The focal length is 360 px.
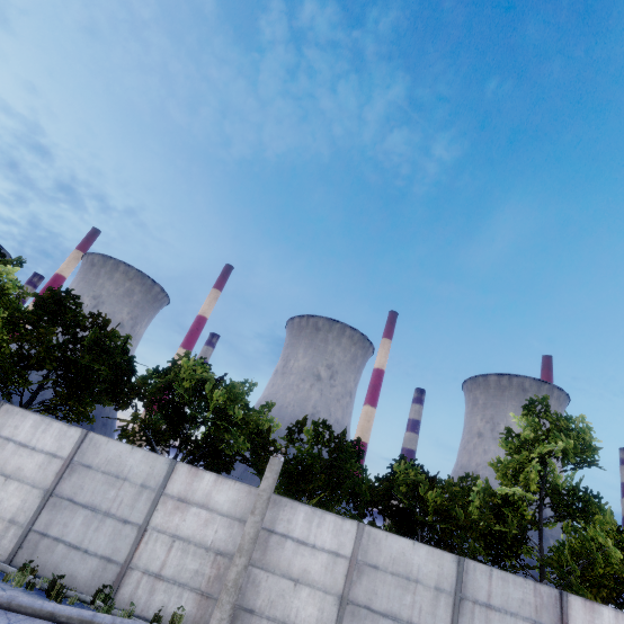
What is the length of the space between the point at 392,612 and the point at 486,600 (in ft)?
8.56

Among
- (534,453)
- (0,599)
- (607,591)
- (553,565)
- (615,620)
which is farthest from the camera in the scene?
(534,453)

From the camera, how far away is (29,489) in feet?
35.2

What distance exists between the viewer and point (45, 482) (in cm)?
1079

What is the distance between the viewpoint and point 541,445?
525 inches

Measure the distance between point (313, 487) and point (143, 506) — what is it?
5.40m

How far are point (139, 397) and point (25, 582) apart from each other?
8.75 metres

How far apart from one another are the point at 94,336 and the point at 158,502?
1005 centimetres

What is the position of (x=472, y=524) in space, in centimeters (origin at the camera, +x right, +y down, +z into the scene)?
(581, 772, 1235)

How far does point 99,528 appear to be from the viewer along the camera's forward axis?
10186 mm

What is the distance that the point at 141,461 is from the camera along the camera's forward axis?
435 inches

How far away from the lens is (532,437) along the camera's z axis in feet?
45.2

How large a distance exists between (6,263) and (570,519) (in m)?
26.9

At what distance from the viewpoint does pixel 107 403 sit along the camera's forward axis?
2009 cm

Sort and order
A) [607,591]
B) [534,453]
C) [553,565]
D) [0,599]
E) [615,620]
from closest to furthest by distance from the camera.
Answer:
[0,599] → [615,620] → [607,591] → [553,565] → [534,453]

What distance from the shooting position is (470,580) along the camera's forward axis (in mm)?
9439

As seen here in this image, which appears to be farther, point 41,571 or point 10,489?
point 10,489

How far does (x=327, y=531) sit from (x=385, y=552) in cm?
172

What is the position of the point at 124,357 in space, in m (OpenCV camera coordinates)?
(-8.85, 2.28, 17.55)

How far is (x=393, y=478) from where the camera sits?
14.1m

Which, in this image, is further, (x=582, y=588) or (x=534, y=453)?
(x=534, y=453)

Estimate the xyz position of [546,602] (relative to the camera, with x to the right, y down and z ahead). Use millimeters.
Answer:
(6427, 7966, 9153)

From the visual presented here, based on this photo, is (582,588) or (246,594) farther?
(582,588)
